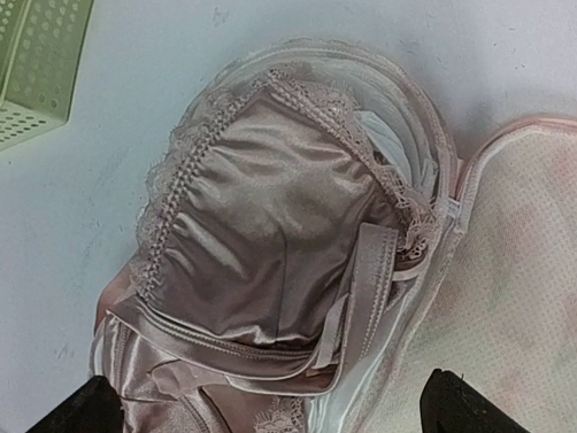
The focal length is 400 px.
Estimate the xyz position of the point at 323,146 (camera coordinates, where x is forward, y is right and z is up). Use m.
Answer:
(0.189, 0.017, 0.034)

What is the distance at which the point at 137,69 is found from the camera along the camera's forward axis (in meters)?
0.311

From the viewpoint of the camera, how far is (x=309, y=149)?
192 millimetres

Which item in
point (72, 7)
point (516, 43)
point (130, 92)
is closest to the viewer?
point (516, 43)

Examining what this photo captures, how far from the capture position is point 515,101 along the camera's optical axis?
0.645ft

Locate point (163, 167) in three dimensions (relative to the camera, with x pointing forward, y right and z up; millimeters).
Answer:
(201, -66, 26)

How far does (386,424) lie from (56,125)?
0.380 meters

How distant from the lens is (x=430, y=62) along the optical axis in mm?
218

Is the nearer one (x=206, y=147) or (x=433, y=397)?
(x=433, y=397)

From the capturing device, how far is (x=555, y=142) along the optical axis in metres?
0.183

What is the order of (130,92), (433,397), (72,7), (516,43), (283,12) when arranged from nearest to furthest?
(433,397) → (516,43) → (283,12) → (130,92) → (72,7)

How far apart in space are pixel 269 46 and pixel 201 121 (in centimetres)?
9.7

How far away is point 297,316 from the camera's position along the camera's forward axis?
18.1 cm

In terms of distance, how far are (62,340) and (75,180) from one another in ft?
0.474

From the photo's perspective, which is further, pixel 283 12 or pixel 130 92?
pixel 130 92

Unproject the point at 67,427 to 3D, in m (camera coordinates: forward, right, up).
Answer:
(0.067, -0.047, -0.046)

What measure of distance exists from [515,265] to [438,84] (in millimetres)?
113

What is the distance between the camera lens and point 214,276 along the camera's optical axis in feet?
0.637

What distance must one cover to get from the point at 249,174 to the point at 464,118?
12.6cm

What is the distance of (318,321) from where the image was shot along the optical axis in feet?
0.579

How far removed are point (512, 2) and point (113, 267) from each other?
343 millimetres

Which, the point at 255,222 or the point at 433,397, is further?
the point at 255,222

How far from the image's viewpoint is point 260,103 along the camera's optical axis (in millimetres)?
192
